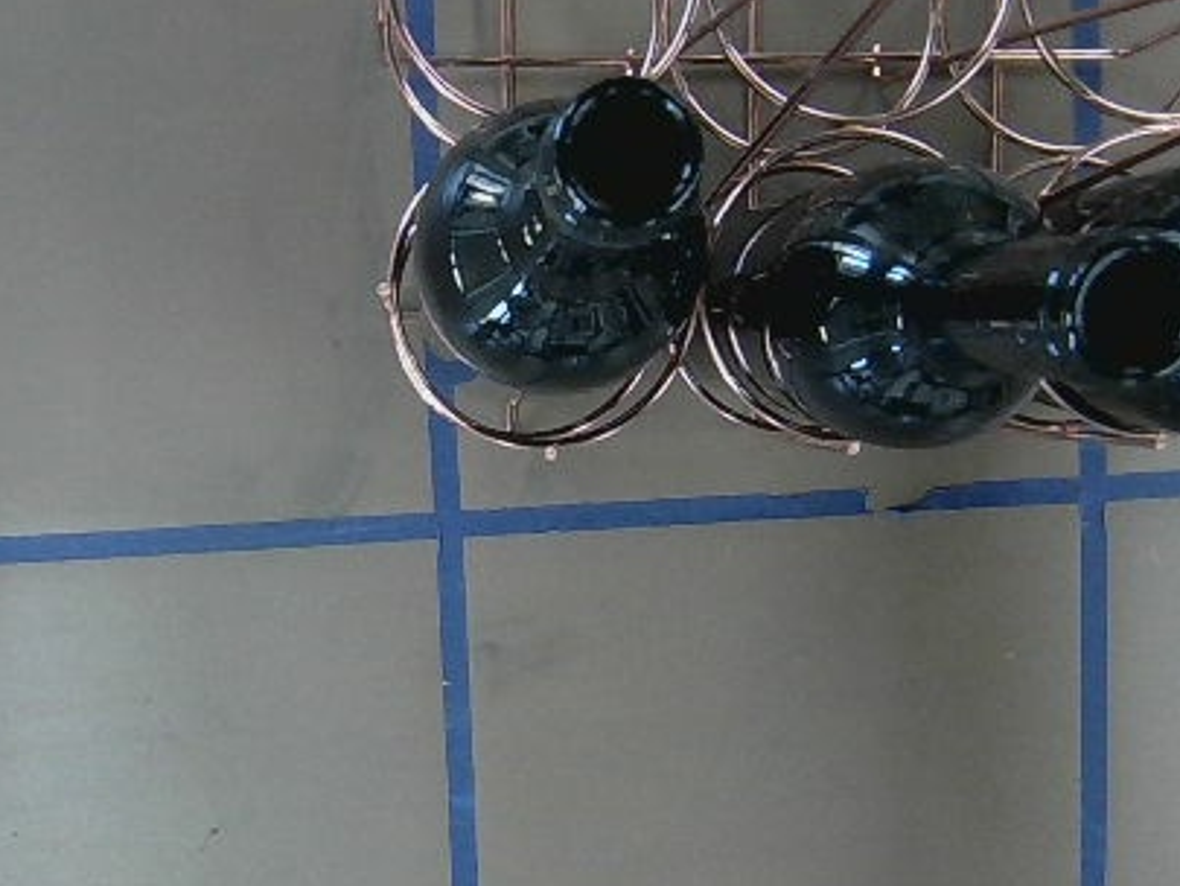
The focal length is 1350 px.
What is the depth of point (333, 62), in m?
0.474
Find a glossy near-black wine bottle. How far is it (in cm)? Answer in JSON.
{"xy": [840, 272], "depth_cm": 32.2}
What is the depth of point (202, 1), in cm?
47.1
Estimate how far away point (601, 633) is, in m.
0.497
